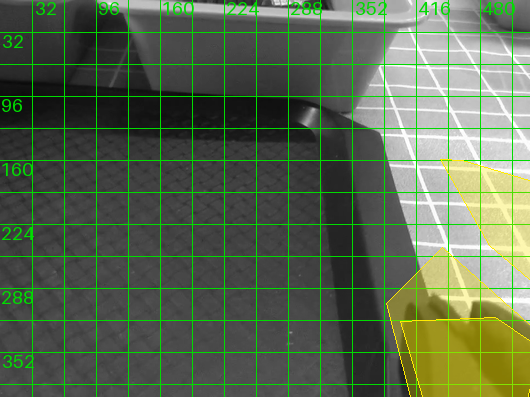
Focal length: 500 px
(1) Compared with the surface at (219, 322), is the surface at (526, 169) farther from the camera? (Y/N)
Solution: Y
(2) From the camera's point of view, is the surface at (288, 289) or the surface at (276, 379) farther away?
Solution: The surface at (288, 289) is further.
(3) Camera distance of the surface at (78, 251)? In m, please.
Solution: 0.285 metres.
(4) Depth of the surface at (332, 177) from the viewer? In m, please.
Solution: The surface at (332, 177) sits about 0.333 metres away.
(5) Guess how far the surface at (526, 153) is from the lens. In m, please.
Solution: It's about 0.396 metres away.
